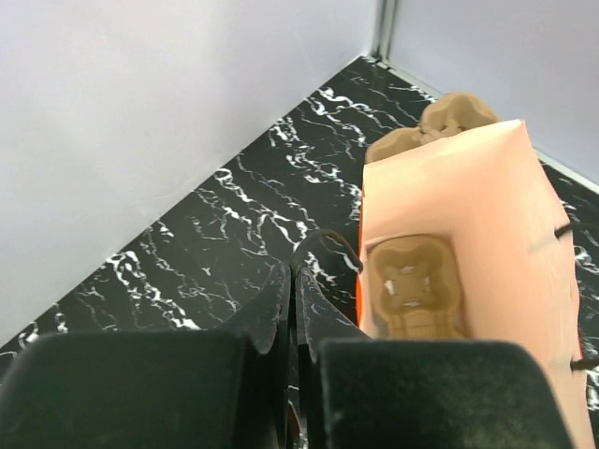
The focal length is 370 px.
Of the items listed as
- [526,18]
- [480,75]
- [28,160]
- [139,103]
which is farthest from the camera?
[480,75]

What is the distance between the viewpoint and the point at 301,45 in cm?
59.1

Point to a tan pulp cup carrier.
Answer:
(412, 281)

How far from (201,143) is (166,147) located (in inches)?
2.51

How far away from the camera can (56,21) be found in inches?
12.98

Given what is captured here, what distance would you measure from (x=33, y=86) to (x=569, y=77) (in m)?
0.687

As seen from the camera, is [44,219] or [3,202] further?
[44,219]

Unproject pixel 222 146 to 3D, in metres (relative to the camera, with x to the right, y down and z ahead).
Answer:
(-0.131, -0.136, 0.608)

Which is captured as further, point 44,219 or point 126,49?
point 44,219

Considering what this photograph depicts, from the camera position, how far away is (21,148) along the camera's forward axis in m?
0.376

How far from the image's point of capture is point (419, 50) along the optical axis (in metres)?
0.692

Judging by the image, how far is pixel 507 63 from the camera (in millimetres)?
587

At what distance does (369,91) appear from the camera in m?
0.690

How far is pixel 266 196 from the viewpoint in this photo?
0.605 meters

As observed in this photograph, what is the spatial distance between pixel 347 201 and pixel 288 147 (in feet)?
0.493

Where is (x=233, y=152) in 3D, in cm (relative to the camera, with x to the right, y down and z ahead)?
(-11.8, -13.4, 64.2)

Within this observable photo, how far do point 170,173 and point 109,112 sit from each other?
148mm

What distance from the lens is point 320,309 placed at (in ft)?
0.313
